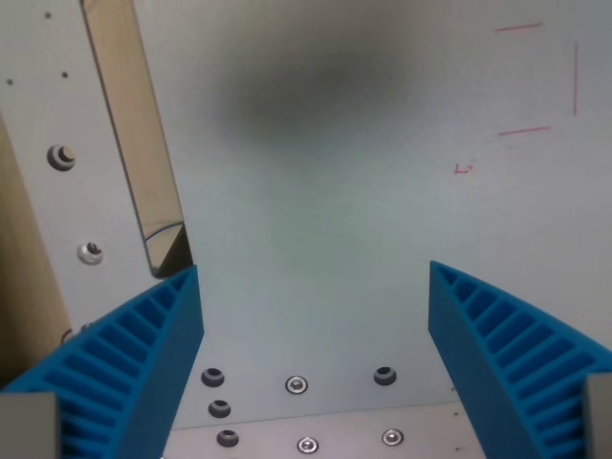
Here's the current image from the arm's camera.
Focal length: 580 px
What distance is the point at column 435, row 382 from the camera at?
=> I'd estimate 46.2 centimeters.
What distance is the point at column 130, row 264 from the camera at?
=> I'd estimate 41.9 centimeters.
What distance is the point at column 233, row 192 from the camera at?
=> I'd estimate 39.6 centimeters.
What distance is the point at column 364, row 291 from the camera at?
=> I'd estimate 42.8 centimeters.
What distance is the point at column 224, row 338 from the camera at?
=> I'd estimate 44.3 centimeters.
